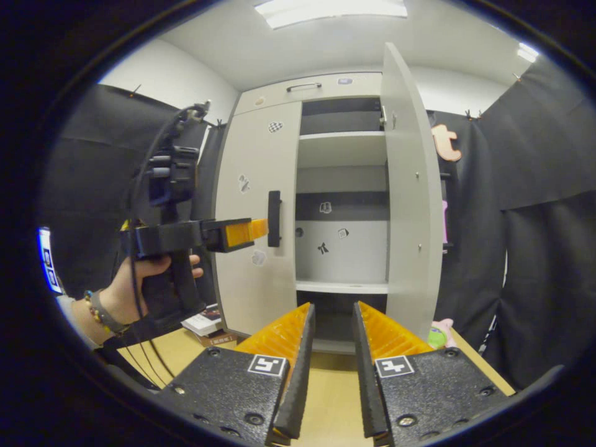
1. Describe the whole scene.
A pale cabinet with one door open and shelves inside stands between dark curtains, with stickers on several of its surfaces. On the left, a hand holds a black gripper device with an orange tip near the handle of the closed door. Two black and orange gripper jaws with printed markers reach in from the bottom, over a light wooden surface.
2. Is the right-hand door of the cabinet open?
Yes, the right-hand door is swung open.
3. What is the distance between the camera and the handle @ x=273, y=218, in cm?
46.3 centimeters.
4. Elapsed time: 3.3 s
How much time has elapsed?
The elapsed time is 3.3 s.
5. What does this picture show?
It shows a fisheye view of a partly open, light-coloured cabinet, with a hand-held gripper at its left door and another gripper's jaws in the foreground.
